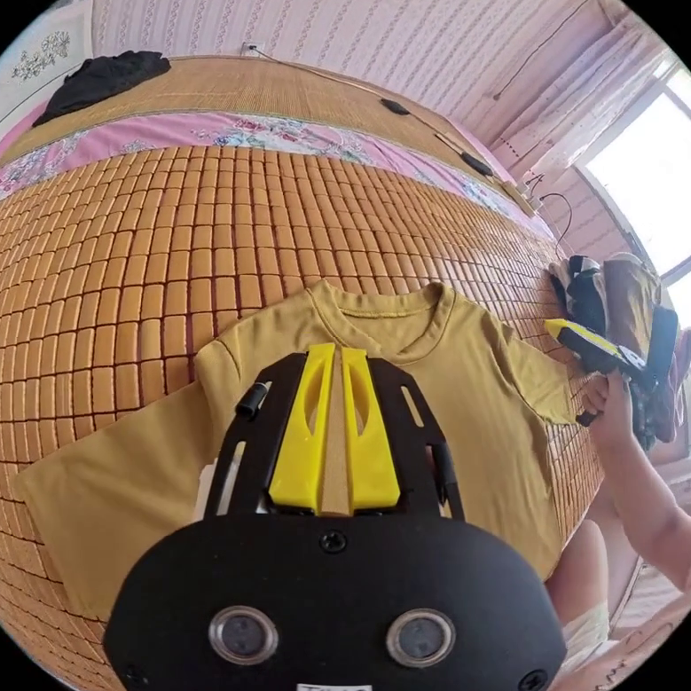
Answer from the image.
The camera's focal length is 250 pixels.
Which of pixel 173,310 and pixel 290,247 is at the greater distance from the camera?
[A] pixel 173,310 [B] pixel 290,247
[B]

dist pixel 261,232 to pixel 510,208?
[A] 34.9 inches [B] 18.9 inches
[A]

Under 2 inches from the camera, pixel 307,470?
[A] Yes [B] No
[B]

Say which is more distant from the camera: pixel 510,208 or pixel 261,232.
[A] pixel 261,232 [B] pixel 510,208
[B]

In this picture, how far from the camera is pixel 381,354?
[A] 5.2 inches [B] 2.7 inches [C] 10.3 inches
[C]

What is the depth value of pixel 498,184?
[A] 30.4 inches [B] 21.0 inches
[A]

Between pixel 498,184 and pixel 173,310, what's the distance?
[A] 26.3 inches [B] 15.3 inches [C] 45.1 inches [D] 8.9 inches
[C]

